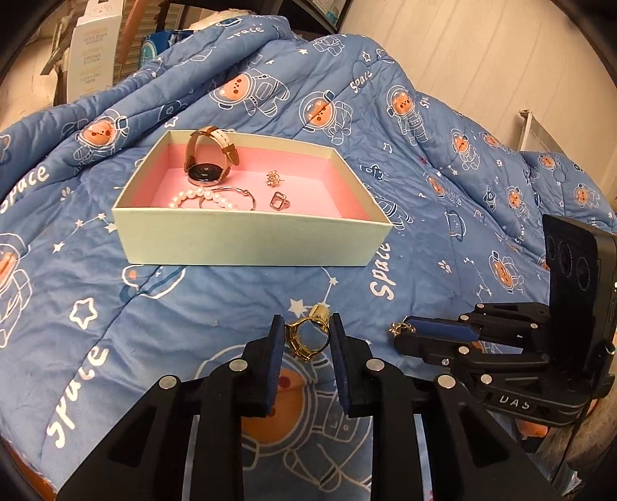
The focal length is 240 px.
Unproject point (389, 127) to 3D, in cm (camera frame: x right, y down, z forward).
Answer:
(16.5, -26.8, 40.6)

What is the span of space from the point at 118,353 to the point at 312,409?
114mm

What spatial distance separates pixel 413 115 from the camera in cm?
39.1

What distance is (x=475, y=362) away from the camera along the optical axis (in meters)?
0.10

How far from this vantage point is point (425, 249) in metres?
0.26

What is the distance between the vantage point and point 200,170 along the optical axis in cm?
22.3

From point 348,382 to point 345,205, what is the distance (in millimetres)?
196

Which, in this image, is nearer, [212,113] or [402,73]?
[212,113]

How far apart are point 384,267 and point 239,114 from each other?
28.3 cm

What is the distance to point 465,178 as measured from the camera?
1.477 feet

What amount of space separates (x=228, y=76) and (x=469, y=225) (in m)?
0.49

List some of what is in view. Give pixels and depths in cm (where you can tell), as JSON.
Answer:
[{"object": "chunky gold ring", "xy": [309, 337]}, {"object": "smartwatch", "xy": [210, 156], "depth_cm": 23.3}, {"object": "pale green cardboard box", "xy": [247, 241], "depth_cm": 15.1}, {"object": "pearl bracelet", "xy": [203, 196]}, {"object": "thin wire hoop", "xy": [231, 197]}, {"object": "small spiky gold stud", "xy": [275, 178], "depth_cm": 25.0}]

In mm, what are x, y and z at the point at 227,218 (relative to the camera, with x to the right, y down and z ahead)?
(-47, -24, 133)

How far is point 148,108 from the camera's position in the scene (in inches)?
7.98

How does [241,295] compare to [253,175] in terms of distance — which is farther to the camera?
[253,175]

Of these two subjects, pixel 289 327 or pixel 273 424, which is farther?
pixel 289 327

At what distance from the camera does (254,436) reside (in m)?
0.09

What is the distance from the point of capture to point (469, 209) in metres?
0.45
